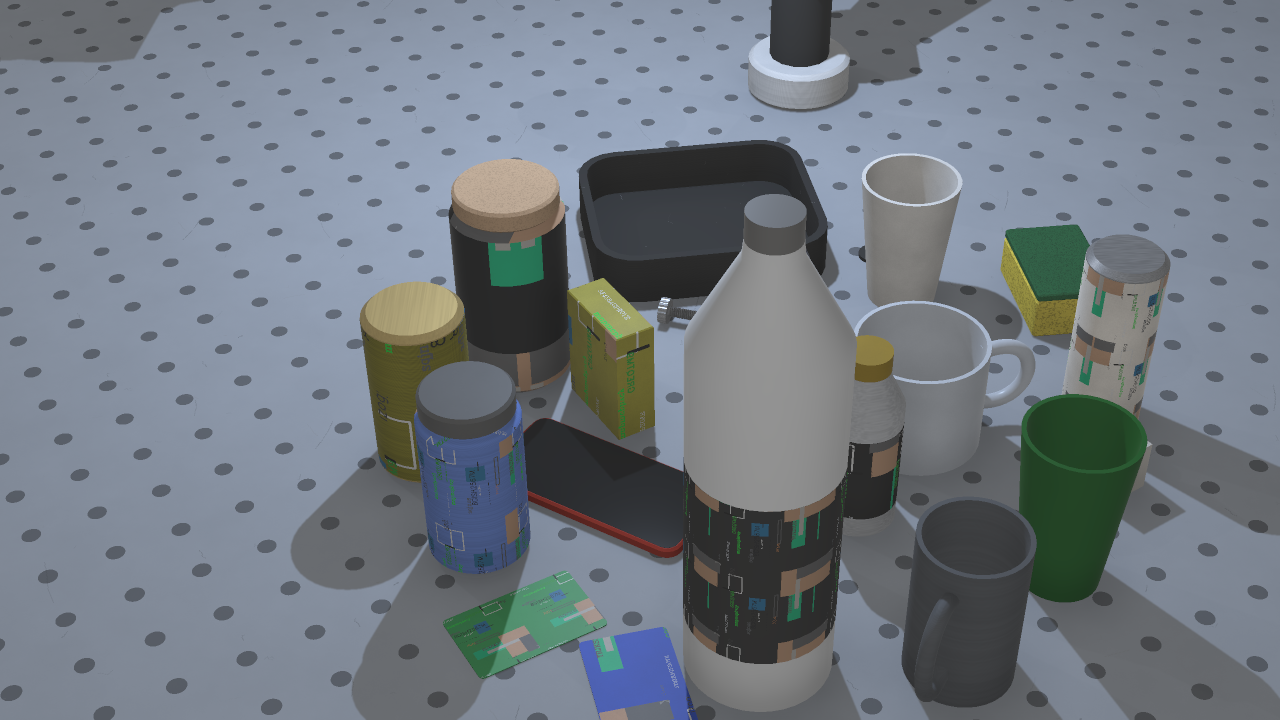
How far away from the viewer does the card at (524, 624) sit in centimeters? Use a full sentence.
The range from the camera to the card at (524, 624) is 105.2 cm.
Of the two, the box at (611, 358) and the bottle at (765, 469), which one is farther back? Use a full sentence.
When the box at (611, 358) and the bottle at (765, 469) are compared by camera distance, the farther is the box.
What's the depth to the spot at pixel (809, 36) in centimeters? Use a full sentence.
The camera is separated from the spot at pixel (809, 36) by 150.9 cm.
What's the distance to the bolt at (671, 311) from the camera position in centimeters? Use a full sentence.
The bolt at (671, 311) appears at a camera distance of 128.4 cm.
